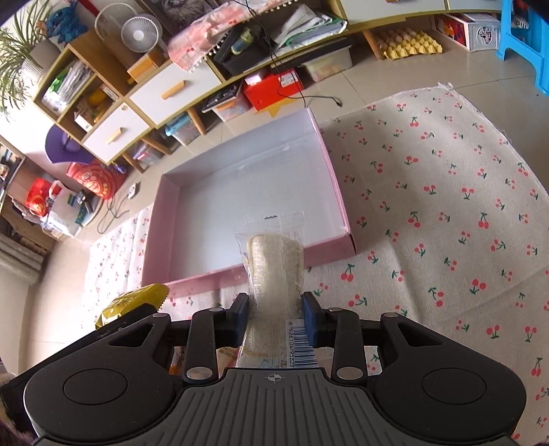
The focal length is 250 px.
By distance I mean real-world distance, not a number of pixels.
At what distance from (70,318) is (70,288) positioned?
0.23 m

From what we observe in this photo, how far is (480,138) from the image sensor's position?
0.692 feet

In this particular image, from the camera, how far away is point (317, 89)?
898mm

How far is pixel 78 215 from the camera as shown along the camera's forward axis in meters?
1.40

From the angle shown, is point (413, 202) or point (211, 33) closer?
point (413, 202)

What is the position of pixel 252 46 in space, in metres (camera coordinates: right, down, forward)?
(-0.082, -0.682, 0.731)

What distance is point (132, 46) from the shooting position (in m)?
0.72

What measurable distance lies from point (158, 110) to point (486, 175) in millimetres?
1123

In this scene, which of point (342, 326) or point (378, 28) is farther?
point (378, 28)

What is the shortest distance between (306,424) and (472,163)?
0.29m

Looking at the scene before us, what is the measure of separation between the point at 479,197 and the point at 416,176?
0.07m

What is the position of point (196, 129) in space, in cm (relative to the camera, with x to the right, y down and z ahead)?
(-37.6, -50.6, 109.7)

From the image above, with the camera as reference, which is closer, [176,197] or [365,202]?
[365,202]

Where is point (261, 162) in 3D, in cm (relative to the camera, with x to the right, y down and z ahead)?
(-1.9, -10.4, 34.7)

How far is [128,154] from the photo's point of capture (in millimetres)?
1126

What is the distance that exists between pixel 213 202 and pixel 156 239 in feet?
0.31

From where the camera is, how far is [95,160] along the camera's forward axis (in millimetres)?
1134

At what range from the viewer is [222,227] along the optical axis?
325mm

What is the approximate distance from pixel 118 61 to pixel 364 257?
123.8 centimetres

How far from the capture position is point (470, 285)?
17.4 cm

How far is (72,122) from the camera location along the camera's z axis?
0.86m

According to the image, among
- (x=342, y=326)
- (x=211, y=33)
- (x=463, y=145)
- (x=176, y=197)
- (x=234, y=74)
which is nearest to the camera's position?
(x=342, y=326)

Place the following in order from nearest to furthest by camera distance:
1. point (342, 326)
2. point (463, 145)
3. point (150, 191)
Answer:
point (342, 326), point (463, 145), point (150, 191)
